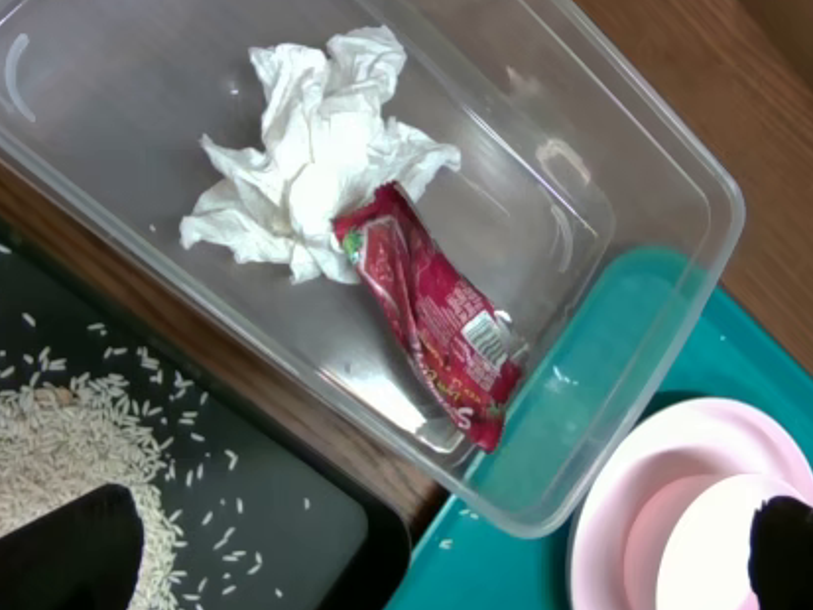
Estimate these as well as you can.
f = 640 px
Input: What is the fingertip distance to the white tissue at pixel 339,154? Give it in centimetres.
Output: The white tissue at pixel 339,154 is 21.0 centimetres away.
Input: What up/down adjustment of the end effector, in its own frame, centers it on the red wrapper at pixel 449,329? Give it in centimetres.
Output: The gripper should go 8.3 centimetres down.
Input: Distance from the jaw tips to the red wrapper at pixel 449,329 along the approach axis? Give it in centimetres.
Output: The red wrapper at pixel 449,329 is 20.7 centimetres ahead.
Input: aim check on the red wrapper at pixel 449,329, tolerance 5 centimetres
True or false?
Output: False.
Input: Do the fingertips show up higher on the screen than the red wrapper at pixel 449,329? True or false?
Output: False.
